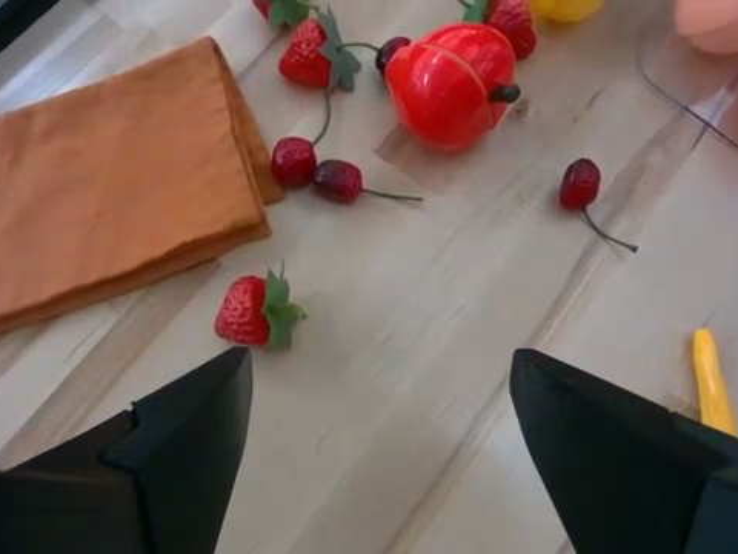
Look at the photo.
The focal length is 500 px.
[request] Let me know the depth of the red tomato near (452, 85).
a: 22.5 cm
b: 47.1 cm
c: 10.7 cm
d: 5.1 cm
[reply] a
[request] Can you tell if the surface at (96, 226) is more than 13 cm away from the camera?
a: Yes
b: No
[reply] a
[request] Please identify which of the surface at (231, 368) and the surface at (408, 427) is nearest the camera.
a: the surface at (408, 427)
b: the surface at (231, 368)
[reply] b
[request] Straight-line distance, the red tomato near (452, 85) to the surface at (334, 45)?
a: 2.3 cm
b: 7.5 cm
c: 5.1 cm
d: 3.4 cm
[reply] b
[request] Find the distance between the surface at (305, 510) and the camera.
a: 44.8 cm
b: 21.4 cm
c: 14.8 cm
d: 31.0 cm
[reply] b
